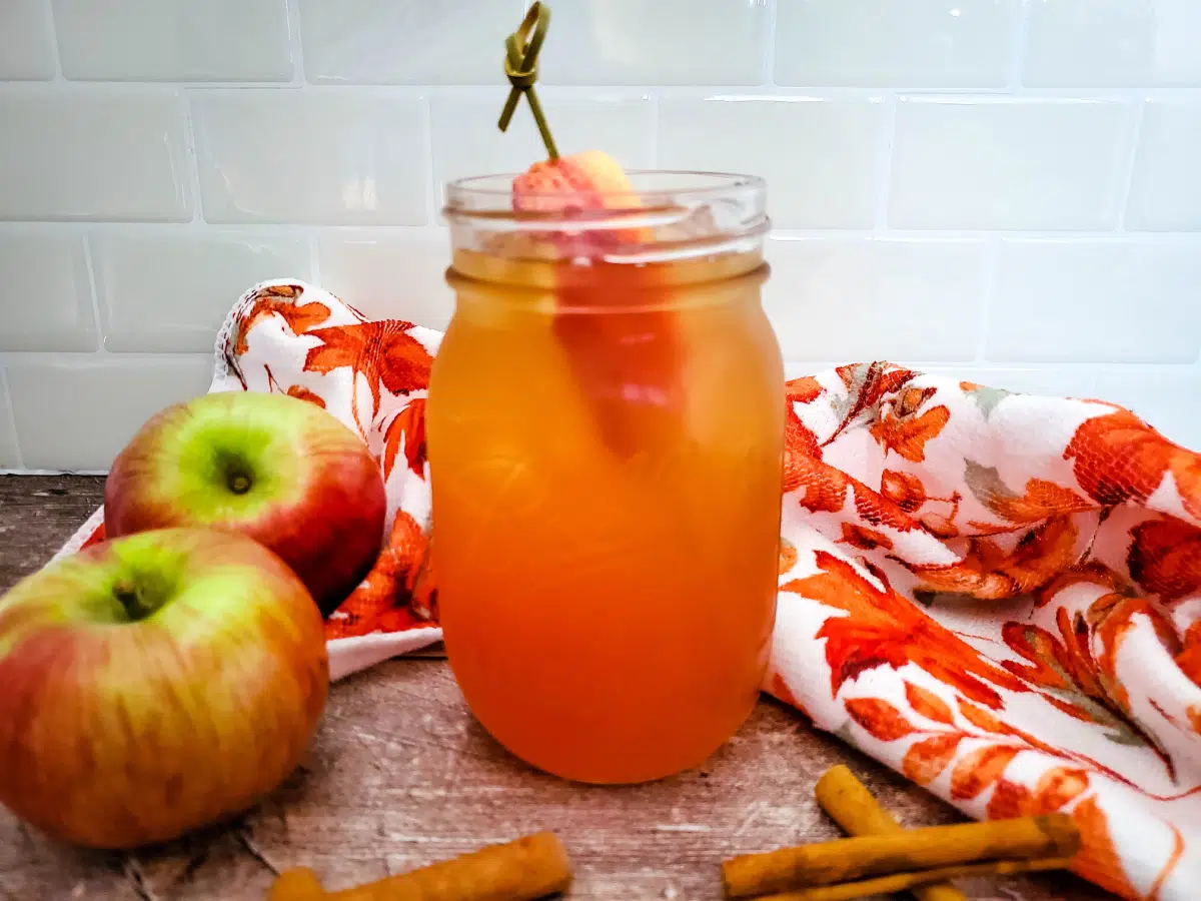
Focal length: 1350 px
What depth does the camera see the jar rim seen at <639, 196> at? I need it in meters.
The depth is 0.279 meters.

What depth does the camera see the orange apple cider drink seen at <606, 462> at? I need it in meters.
The depth is 0.282 meters.

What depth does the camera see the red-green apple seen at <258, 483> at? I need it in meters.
The depth is 0.359 meters.

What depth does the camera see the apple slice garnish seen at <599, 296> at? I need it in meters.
The depth is 0.279 meters.

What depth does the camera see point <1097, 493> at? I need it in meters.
The depth is 0.347 meters.

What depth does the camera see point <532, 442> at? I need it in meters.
The depth is 0.284 meters.

